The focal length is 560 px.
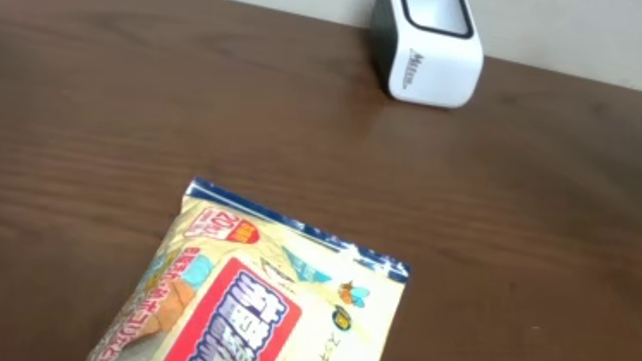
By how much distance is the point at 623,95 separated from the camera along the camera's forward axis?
2.299 feet

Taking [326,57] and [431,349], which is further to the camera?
[326,57]

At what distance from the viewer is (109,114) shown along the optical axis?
0.40 m

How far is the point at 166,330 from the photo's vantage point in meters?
0.21

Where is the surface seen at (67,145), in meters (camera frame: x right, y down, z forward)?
(-0.153, -0.021, 0.360)

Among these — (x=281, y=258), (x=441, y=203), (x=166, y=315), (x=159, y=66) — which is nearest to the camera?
(x=166, y=315)

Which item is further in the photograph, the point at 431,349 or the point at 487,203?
the point at 487,203

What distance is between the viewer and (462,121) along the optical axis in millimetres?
523

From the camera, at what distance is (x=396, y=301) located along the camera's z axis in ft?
1.02

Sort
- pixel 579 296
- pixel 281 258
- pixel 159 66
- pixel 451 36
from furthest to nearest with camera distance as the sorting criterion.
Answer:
pixel 451 36 → pixel 159 66 → pixel 579 296 → pixel 281 258

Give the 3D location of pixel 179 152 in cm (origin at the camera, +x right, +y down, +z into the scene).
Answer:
(-9.2, -1.8, 38.3)

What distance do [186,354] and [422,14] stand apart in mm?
393

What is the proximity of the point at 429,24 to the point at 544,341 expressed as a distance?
296 millimetres

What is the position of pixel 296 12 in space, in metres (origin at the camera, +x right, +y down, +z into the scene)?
(-0.024, -0.178, 0.610)

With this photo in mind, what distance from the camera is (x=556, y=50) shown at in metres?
0.68

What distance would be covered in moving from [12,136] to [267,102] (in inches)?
7.05

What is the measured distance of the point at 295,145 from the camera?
0.42 meters

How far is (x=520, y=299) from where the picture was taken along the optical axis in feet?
1.16

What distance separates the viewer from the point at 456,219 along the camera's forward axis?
40.3 cm

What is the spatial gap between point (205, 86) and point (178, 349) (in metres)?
0.29

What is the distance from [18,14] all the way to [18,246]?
0.25 meters

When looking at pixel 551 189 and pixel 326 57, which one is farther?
pixel 326 57
